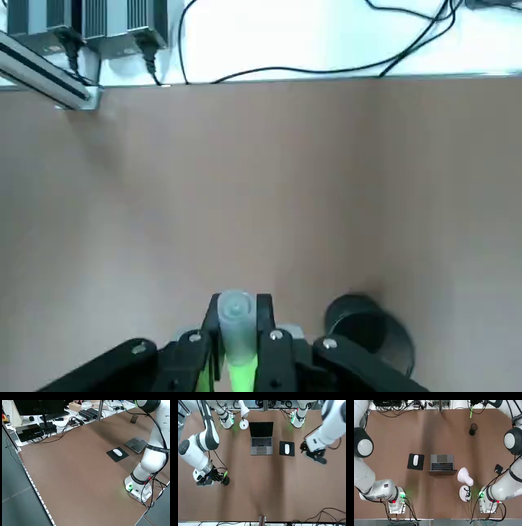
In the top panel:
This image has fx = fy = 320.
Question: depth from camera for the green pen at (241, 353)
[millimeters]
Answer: 132 millimeters

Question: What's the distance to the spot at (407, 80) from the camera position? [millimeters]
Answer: 440 millimeters

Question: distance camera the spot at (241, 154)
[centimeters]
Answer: 47 centimeters

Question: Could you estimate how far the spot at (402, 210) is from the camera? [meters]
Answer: 0.42 meters

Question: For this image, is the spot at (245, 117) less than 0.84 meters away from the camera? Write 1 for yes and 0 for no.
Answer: 1

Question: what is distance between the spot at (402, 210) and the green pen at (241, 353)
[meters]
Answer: 0.35 meters

